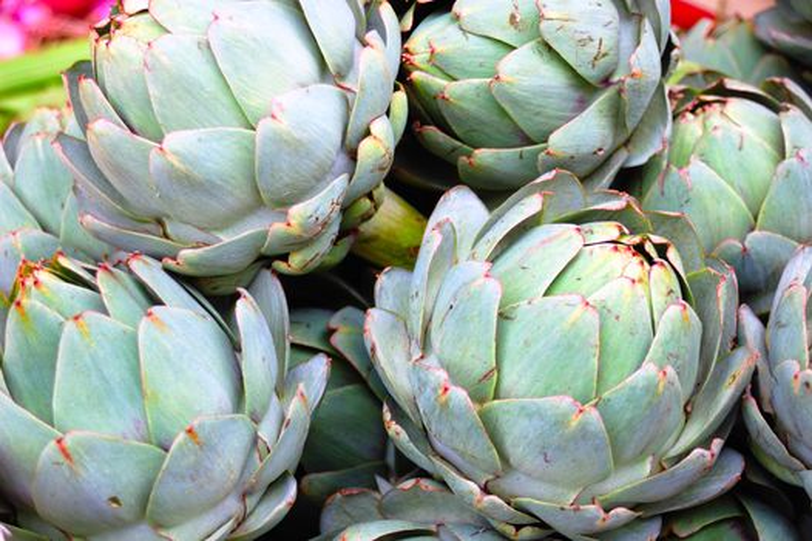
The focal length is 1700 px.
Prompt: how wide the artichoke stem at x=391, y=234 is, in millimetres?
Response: 21

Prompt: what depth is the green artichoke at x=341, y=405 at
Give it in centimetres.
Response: 50

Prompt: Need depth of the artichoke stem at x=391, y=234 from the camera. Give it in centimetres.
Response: 52

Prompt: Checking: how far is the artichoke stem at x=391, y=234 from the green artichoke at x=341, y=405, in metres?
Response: 0.06

